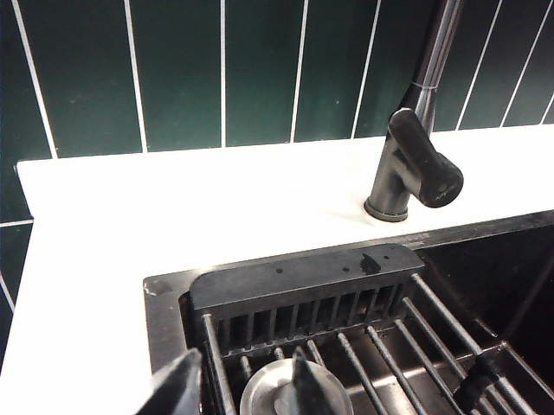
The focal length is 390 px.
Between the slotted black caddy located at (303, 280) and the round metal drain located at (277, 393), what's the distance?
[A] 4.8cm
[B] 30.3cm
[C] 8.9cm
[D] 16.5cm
[C]

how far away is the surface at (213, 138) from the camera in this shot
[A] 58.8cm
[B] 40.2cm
[B]

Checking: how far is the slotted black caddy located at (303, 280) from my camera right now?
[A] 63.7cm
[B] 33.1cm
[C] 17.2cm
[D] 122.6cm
[B]

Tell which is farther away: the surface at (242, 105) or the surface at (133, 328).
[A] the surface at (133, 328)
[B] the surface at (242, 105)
[B]

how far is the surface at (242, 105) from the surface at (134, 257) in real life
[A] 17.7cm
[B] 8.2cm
[A]

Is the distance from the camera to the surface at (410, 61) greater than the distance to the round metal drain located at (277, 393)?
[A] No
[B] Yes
[B]

